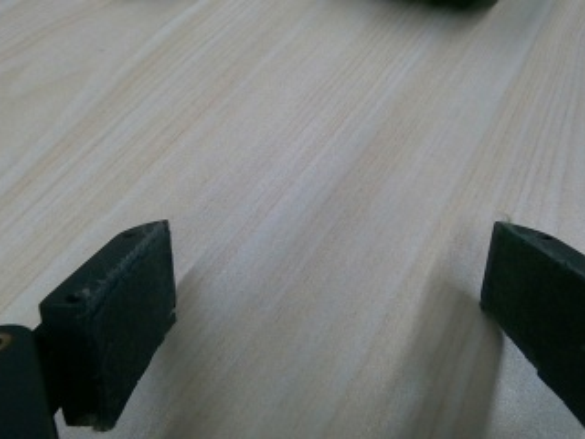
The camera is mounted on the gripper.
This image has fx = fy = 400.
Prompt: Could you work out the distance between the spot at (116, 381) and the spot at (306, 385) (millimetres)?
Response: 46 mm.

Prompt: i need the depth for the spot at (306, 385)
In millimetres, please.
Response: 94 mm.

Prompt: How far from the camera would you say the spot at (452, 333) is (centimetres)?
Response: 10.0 cm.

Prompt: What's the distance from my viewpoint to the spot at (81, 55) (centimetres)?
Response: 14.7 cm.

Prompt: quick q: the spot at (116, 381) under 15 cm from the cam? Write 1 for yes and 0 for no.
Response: 1

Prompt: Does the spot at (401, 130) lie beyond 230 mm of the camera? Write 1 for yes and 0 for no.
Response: 0

